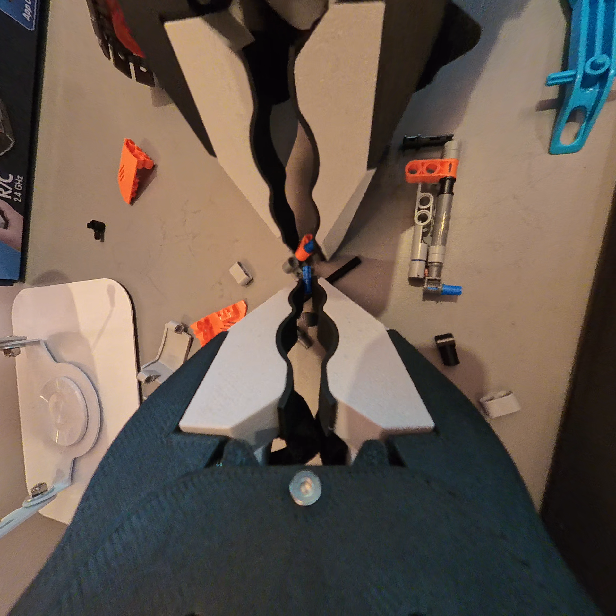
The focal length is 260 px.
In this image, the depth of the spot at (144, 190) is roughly 20 centimetres.
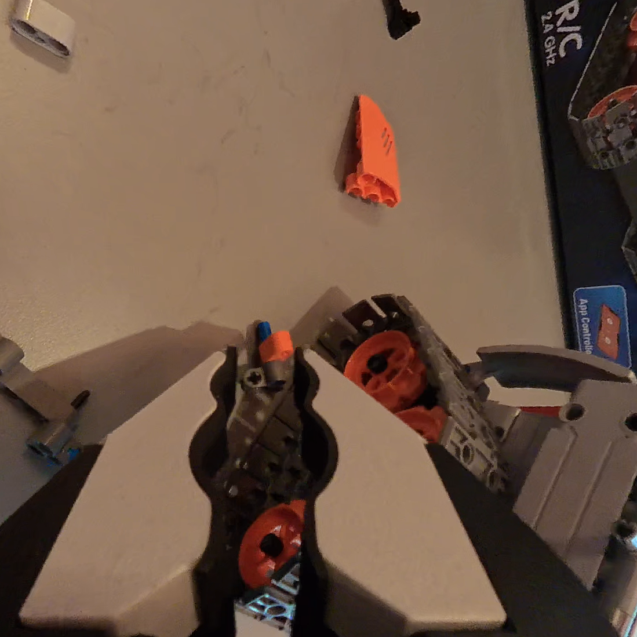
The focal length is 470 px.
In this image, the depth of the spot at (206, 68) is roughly 17 centimetres.
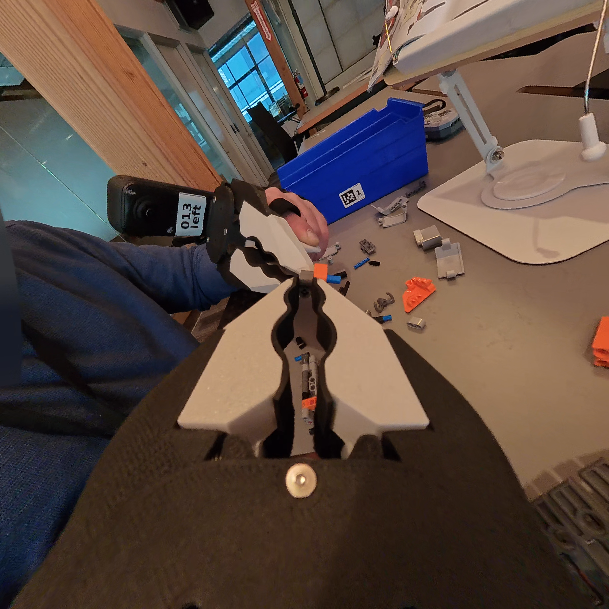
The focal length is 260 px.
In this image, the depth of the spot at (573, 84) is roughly 40 centimetres.
